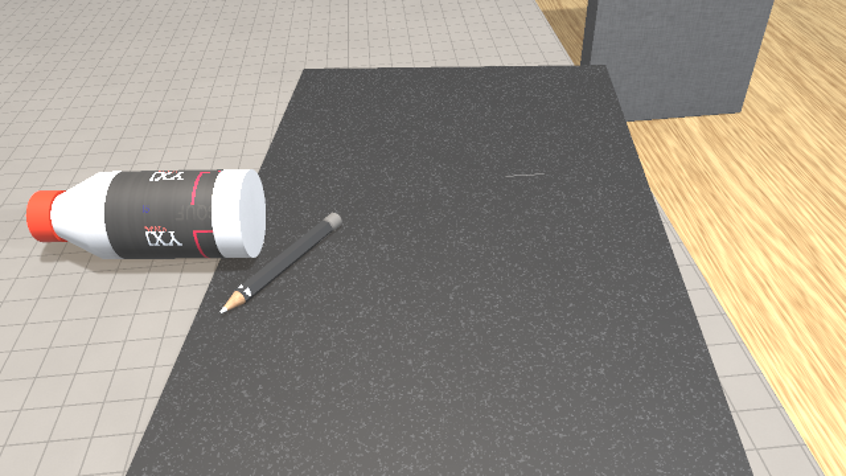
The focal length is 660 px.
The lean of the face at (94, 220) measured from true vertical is 32°.
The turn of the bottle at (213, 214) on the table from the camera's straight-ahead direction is 87°.
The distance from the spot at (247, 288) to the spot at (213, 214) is 0.04 meters.
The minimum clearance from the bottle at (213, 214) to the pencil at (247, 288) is 0.01 meters.
